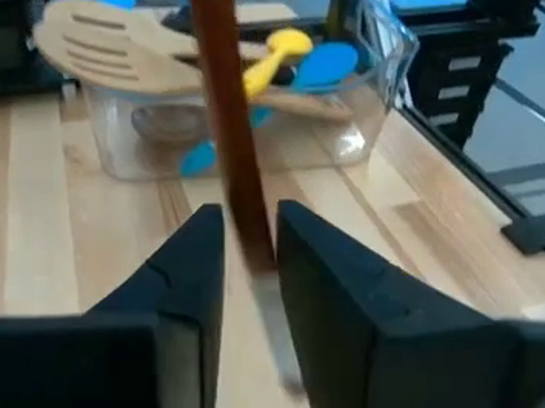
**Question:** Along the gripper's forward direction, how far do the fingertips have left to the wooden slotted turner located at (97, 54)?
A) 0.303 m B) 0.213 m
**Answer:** B)

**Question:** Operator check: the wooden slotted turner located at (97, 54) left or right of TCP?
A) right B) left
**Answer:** B)

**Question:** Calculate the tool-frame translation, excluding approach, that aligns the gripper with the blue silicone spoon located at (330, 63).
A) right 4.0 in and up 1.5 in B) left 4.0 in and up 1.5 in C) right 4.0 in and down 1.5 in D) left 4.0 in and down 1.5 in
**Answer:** C)

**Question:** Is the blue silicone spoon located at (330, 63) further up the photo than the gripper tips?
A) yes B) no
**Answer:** A)

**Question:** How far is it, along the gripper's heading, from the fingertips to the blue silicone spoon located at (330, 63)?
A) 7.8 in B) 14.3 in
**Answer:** B)

